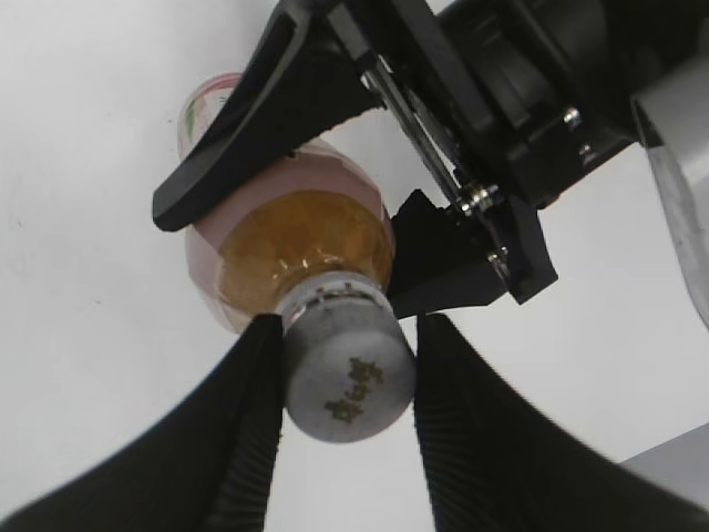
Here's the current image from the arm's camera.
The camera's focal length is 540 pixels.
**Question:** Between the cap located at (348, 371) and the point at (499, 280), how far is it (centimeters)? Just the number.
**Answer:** 8.7

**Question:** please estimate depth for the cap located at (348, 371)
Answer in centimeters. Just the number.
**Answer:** 10.9

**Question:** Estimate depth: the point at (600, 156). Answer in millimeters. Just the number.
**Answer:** 144

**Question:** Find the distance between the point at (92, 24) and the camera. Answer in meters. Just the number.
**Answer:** 0.266

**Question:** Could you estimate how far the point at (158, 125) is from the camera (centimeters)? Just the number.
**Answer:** 29.3

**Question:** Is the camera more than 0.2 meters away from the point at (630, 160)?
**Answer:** yes

